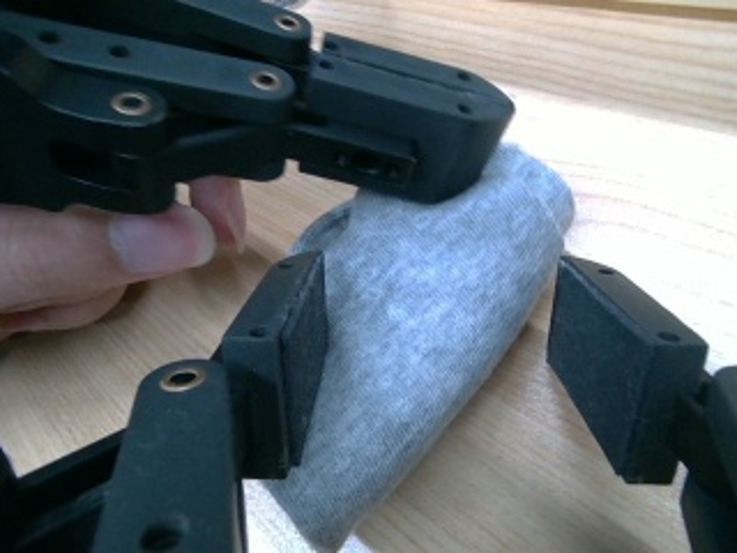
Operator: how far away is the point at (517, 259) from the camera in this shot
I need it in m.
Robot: 0.101 metres
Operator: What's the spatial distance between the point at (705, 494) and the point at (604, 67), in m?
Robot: 0.127 metres
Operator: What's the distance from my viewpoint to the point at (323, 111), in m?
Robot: 0.083 metres
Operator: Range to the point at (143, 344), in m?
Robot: 0.159 metres
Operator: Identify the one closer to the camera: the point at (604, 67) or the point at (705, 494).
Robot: the point at (705, 494)
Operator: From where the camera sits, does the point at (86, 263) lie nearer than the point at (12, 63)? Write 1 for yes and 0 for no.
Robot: 0
